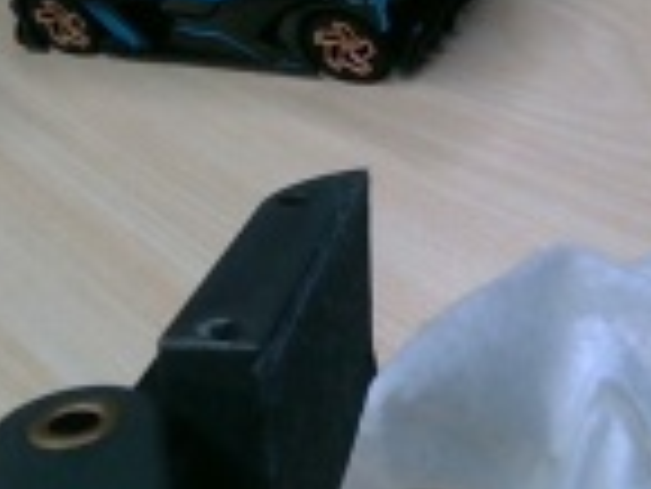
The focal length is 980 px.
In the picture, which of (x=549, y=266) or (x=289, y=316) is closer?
(x=289, y=316)

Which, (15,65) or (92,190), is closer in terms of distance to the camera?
(92,190)

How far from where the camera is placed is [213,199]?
233 millimetres

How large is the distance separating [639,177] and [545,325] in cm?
7.0

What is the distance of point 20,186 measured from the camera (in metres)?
0.26

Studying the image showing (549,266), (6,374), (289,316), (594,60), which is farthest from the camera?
(594,60)

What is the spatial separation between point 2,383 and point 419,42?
0.402 ft

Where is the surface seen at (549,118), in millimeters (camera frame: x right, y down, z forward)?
(53, -29, 222)

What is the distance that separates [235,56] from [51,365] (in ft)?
0.31

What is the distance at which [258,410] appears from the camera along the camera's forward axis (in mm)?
71

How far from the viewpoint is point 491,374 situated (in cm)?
14.0

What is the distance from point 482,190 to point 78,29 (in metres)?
0.13

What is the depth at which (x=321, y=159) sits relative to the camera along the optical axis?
233mm

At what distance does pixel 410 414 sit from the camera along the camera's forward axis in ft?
0.45

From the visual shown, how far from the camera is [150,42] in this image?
0.28m

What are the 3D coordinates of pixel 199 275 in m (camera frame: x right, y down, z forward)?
(-0.025, 0.006, 0.217)

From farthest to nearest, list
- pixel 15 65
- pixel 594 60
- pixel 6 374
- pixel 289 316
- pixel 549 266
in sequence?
1. pixel 15 65
2. pixel 594 60
3. pixel 6 374
4. pixel 549 266
5. pixel 289 316

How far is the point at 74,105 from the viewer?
27.4 cm

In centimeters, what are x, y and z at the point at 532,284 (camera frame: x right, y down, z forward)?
(3.2, 0.6, 14.7)

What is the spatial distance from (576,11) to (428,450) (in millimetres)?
151

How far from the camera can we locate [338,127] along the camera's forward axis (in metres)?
0.24

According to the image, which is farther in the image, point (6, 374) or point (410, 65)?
point (410, 65)
